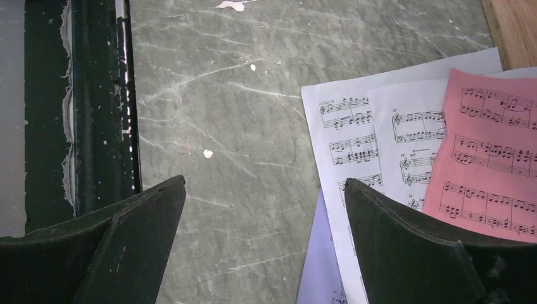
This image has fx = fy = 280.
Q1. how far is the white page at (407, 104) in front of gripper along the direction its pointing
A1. Looks like 5.4 in.

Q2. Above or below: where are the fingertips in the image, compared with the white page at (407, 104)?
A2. The fingertips appear below the white page at (407, 104) in the image.

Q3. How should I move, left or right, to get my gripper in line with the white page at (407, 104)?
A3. It's right for the white page at (407, 104).

